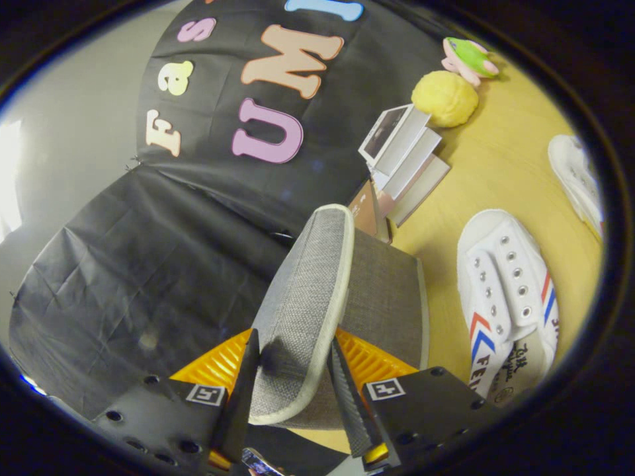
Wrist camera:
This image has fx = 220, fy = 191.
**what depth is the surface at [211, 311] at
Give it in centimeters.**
approx. 76.2 centimeters

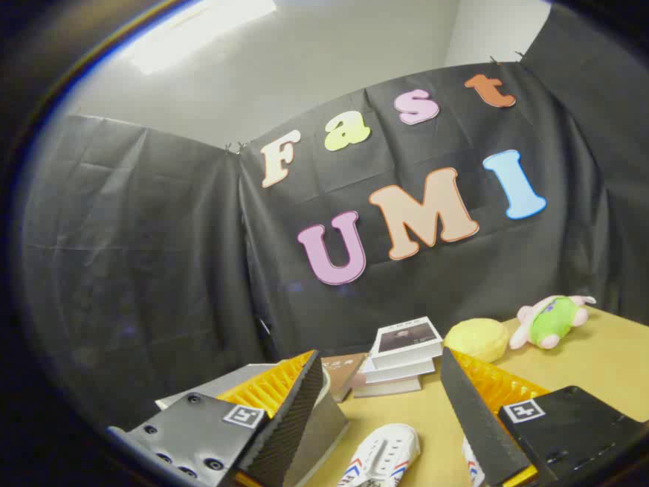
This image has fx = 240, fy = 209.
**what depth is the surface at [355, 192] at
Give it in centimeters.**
approx. 112.2 centimeters

